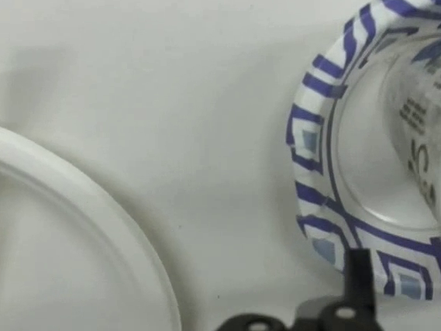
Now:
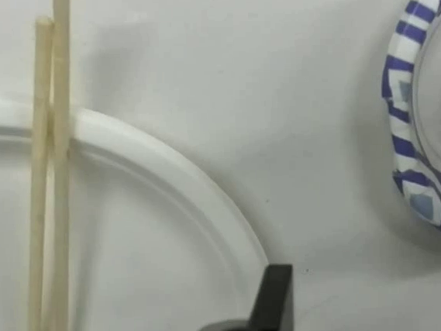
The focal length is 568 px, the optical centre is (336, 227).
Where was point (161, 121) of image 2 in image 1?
[74, 141]
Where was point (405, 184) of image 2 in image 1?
[307, 228]
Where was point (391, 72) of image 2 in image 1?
[295, 121]
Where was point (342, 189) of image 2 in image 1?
[256, 224]
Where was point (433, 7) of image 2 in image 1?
[339, 63]
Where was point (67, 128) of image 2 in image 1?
out of view
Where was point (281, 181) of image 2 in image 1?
[194, 210]
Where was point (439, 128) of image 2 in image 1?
[358, 174]
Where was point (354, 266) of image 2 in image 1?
[265, 299]
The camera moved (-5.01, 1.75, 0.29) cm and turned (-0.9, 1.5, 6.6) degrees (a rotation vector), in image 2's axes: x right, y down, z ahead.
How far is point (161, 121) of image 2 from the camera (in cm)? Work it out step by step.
Match in image 1: (74, 141)
Lens distortion: small
Corrected for the turn = (74, 141) rotated by (0.9, -1.5, -6.6) degrees = (46, 163)
Disparity in x = 46 − 161 = -115 px
Pixels from centre = 46 − 336 = -290 px
Depth = (focal length × move right − pixels from centre × move ahead) ÷ disparity = (568 × (-5.01) − (-290) × 0.29) ÷ (-115) = (-2845.68 − (-84.1)) ÷ (-115) = -2761.58 ÷ (-115) = 24.0 cm
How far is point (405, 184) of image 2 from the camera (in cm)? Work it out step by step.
Match in image 1: (307, 228)
Lens distortion: small
Corrected for the turn = (307, 228) rotated by (0.9, -1.5, -6.6) degrees = (292, 223)
Disparity in x = 292 − 405 = -113 px
Pixels from centre = 292 − 336 = -44 px
Depth = (focal length × move right − pixels from centre × move ahead) ÷ disparity = (568 × (-5.01) − (-44) × 0.29) ÷ (-113) = (-2845.68 − (-12.76)) ÷ (-113) = -2832.92 ÷ (-113) = 25.1 cm
